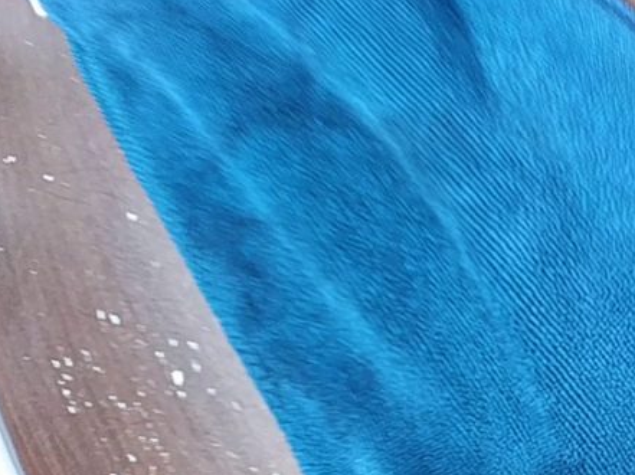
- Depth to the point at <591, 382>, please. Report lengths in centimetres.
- Roughly 8.9 cm.
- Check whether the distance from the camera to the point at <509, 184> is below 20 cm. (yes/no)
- yes
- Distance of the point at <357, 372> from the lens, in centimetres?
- It's roughly 11.5 cm from the lens.
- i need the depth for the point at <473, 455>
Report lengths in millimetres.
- 100 mm from the camera.
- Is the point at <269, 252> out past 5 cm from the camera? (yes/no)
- yes
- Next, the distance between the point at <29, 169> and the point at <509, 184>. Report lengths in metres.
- Around 0.228 m.
